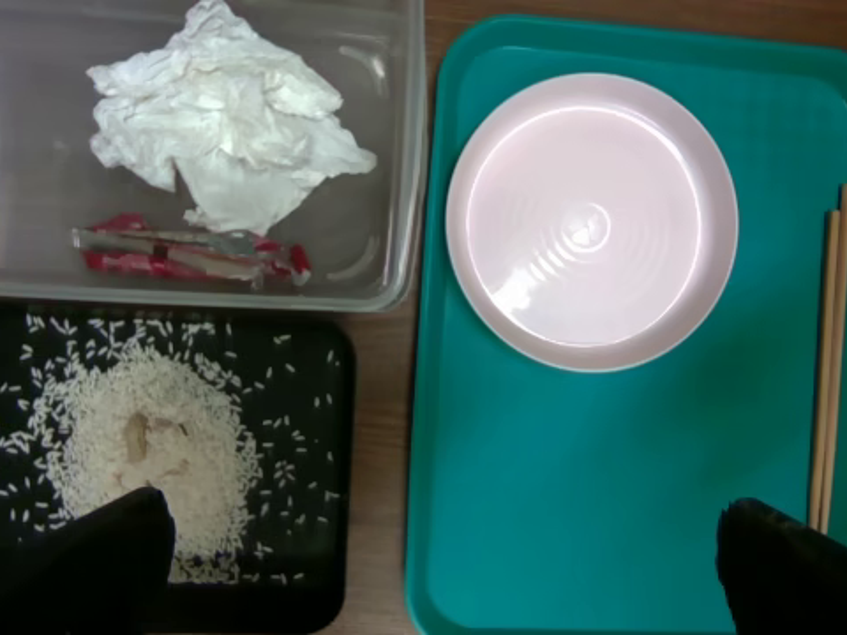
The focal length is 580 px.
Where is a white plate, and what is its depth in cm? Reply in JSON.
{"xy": [593, 196], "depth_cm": 37.7}
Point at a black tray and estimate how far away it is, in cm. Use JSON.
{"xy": [263, 605], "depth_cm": 36.5}
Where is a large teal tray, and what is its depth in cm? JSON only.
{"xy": [581, 470], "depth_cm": 38.2}
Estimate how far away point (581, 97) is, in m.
0.365
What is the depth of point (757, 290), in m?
0.390
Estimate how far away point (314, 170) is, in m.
0.348
